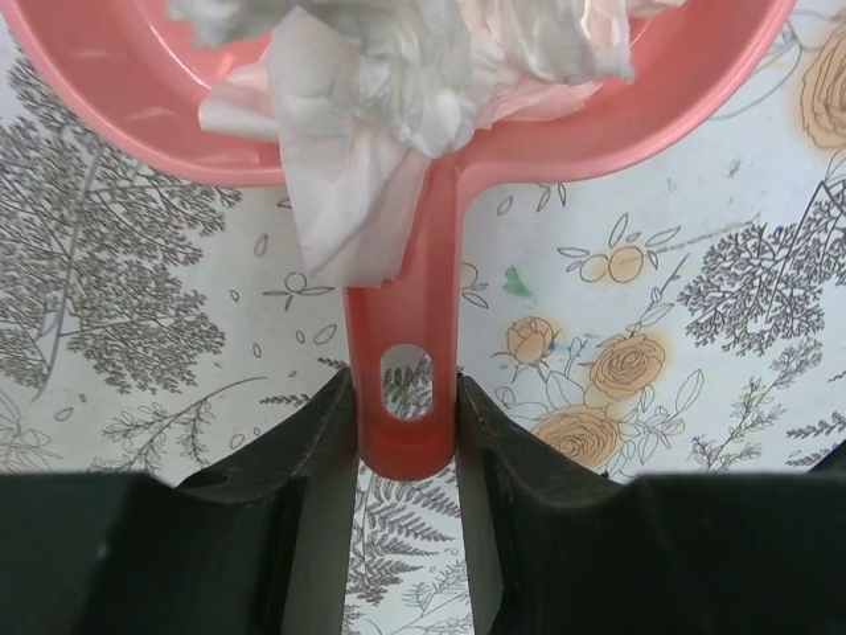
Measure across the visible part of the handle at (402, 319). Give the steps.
True size ≈ 2.6 cm
Edges: (347, 316), (457, 322)
Size in pixels = √((457 - 347)² + (322 - 316)²) = 110 px
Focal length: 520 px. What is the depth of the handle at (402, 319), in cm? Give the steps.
Distance = focal length × true size / size in pixels = 520 × 2.6 / 110 = 12.3 cm
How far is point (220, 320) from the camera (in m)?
0.16
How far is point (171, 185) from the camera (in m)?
0.14
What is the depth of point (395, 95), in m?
0.09
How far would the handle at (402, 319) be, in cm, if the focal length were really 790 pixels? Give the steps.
Distance = focal length × true size / size in pixels = 790 × 2.6 / 110 = 18.7 cm
